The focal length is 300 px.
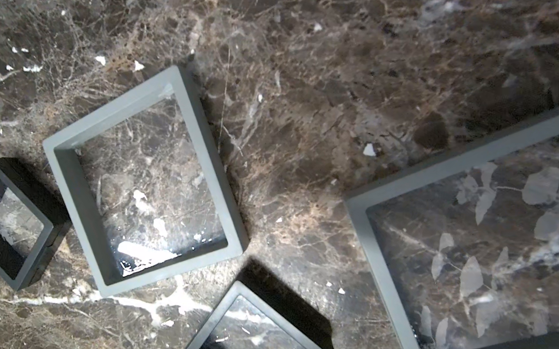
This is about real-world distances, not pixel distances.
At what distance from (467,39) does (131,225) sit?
216mm

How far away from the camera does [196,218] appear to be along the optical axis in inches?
7.56

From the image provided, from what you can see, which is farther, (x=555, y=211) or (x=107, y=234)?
(x=107, y=234)

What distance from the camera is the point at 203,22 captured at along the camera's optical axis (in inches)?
7.10

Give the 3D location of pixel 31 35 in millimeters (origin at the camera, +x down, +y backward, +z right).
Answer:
(-93, -189, -176)

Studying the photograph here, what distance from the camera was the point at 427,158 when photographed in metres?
0.178

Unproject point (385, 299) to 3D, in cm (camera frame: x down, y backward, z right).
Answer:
(6.1, -16.7, 5.3)

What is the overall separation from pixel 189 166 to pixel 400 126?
0.403 ft

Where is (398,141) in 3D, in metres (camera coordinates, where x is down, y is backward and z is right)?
(-0.015, -0.178, 0.061)

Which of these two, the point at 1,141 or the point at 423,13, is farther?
the point at 1,141

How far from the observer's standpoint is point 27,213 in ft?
0.667

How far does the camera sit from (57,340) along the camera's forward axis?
0.694 ft

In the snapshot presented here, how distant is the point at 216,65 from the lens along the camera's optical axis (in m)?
0.182

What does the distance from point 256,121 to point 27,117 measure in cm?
17.4

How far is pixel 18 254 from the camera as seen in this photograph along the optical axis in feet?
0.682

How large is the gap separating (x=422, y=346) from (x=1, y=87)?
1.081ft

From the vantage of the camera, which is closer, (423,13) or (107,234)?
(423,13)

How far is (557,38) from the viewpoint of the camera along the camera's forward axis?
6.68 inches

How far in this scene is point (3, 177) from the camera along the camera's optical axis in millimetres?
181

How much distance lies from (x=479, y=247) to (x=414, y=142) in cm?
6.1

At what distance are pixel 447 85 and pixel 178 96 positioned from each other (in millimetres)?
139
